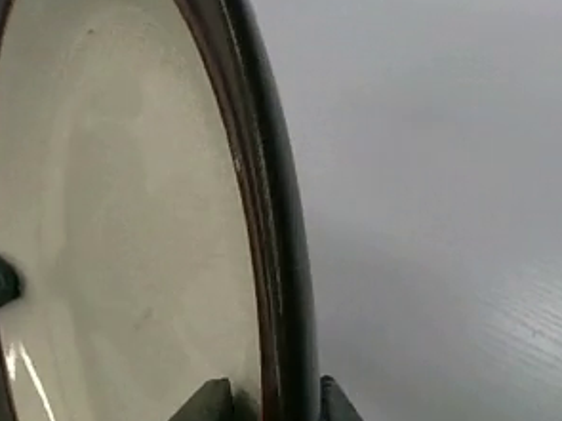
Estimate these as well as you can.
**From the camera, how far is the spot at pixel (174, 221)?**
~17.1 centimetres.

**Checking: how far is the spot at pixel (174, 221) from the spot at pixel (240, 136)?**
~5.9 centimetres.

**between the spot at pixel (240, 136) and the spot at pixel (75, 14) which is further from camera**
The spot at pixel (75, 14).

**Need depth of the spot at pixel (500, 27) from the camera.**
~46.7 centimetres.

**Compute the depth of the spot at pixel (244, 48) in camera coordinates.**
~11.7 centimetres.

